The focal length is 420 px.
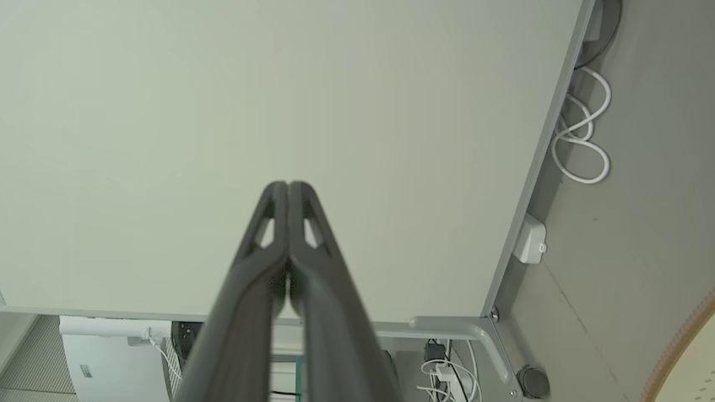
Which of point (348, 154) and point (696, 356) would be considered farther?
point (348, 154)

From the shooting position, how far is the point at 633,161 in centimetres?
69.9

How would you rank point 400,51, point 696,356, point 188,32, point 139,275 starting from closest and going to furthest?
point 696,356, point 188,32, point 400,51, point 139,275

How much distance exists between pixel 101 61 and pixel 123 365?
88.6 centimetres

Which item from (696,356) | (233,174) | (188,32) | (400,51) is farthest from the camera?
(233,174)

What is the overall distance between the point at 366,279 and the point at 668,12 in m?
0.703

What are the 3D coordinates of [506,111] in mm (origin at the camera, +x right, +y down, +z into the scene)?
(261, -160, 766)

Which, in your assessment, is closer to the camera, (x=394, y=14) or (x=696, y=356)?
(x=696, y=356)

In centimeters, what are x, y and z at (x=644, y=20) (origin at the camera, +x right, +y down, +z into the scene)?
(43.4, -27.5, 66.2)

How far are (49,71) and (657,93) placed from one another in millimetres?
959

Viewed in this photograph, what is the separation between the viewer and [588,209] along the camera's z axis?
2.641 feet

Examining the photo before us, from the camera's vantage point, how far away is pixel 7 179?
70.4 centimetres

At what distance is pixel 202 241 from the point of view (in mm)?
852

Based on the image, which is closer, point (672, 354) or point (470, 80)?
point (672, 354)

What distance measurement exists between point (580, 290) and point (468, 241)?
8.49 inches

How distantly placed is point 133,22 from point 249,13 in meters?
0.187

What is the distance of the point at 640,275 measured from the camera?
0.691m

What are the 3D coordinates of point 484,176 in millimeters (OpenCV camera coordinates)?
(242, -48, 840)

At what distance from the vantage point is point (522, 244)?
96.2cm

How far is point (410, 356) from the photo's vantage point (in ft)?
6.528

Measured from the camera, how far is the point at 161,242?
2.755 feet

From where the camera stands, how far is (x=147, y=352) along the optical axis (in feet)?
3.544

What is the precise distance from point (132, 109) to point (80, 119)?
0.100 m
